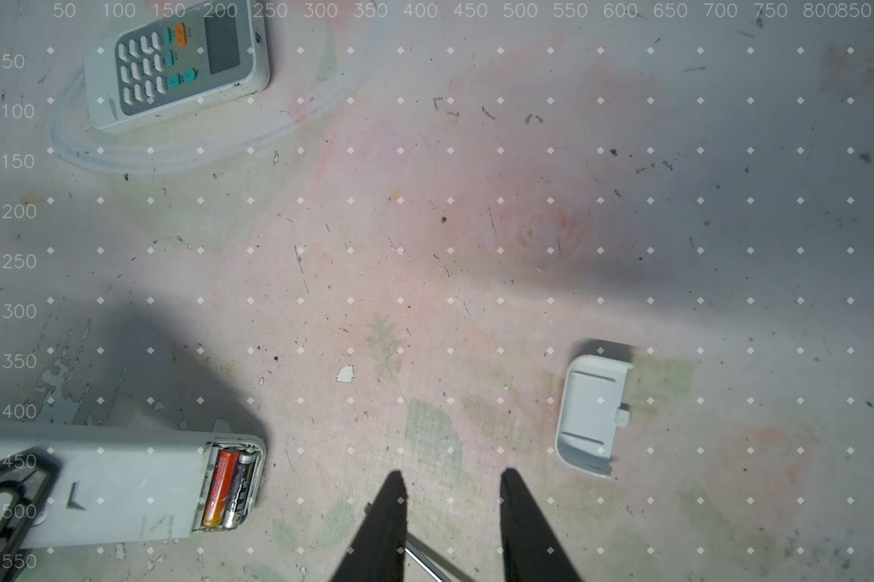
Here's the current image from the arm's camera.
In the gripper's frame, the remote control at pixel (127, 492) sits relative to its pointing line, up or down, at 7.0 centimetres down.
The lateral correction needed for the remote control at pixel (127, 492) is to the left.
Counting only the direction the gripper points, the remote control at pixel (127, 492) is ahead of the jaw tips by 4.9 centimetres.
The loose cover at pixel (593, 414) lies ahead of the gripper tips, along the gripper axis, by 7.2 centimetres.
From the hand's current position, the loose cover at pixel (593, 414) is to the right.
